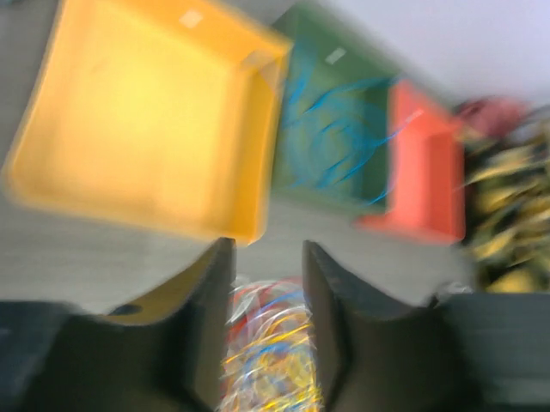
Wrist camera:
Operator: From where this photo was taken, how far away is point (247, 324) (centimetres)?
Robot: 34.1cm
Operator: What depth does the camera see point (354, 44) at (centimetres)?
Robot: 40.0cm
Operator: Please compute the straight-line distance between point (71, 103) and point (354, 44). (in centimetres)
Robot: 31.0cm
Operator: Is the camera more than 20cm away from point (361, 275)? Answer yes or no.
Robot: yes
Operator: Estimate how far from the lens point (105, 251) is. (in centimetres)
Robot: 27.2cm
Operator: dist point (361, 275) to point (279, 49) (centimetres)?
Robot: 30.7cm
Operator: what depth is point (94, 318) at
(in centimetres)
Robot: 3.9cm
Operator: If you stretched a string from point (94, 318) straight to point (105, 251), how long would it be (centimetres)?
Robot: 26.2cm
